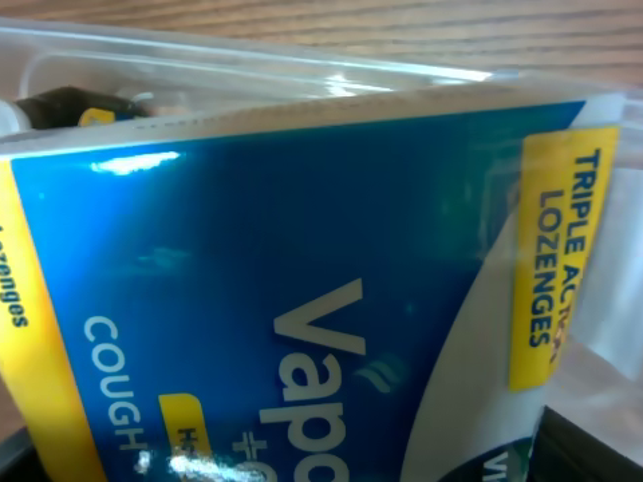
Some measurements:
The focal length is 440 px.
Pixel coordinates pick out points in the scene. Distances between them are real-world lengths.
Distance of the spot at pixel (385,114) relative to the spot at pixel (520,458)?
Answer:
About 5.6 cm.
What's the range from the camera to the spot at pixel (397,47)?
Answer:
The spot at pixel (397,47) sits about 24.2 cm away.
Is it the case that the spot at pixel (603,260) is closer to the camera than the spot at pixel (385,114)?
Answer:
No.
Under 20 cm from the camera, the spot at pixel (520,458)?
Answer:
Yes.
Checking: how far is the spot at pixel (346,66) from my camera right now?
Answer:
About 24.7 cm from the camera.
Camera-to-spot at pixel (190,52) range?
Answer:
Looks like 25.8 cm.
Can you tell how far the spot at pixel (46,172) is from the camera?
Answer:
The spot at pixel (46,172) sits about 4.6 cm away.
